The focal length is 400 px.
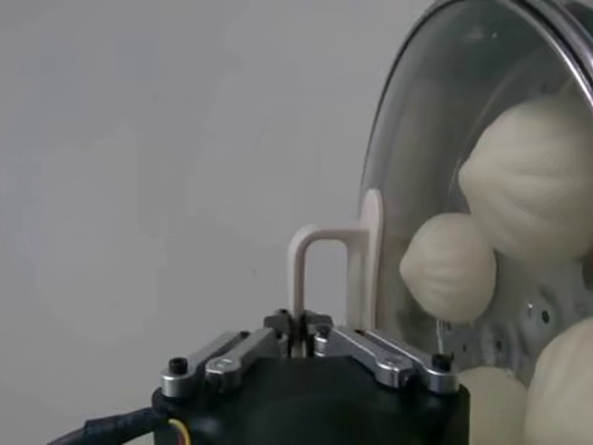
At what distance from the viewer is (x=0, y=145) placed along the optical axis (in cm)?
50.7

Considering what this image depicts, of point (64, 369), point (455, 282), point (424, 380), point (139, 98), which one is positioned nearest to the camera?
point (424, 380)

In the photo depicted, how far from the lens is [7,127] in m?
0.504

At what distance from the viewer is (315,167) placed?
1.741 ft

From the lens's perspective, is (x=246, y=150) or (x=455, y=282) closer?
(x=455, y=282)

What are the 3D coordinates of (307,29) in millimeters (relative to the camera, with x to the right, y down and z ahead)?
(13, -245, 506)

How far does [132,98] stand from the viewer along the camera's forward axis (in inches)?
19.97

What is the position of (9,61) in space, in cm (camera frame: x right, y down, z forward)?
(-37.3, -20.9, 49.3)

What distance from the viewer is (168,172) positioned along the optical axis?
1.716ft

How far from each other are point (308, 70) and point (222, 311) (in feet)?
1.128

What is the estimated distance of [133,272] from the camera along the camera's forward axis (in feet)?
1.774

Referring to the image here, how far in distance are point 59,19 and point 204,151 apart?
0.808 ft

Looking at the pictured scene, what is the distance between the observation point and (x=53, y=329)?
54.7 centimetres

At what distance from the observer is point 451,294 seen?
0.263 meters

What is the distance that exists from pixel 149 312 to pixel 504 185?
1.631ft

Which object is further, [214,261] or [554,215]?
[214,261]

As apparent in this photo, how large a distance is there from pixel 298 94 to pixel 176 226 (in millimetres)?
239

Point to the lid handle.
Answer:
(298, 269)
